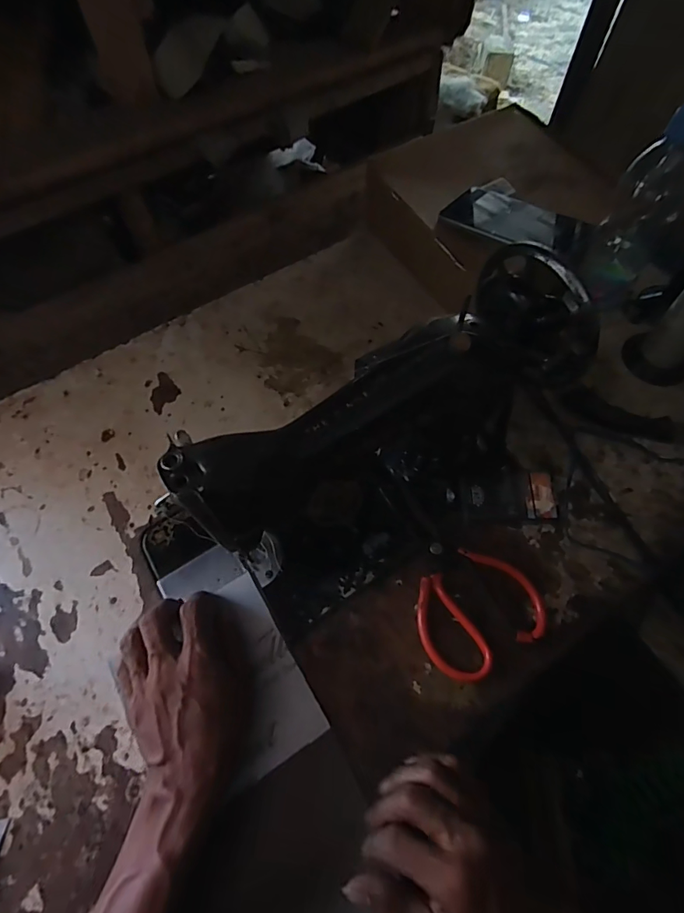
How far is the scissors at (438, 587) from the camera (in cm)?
44.5
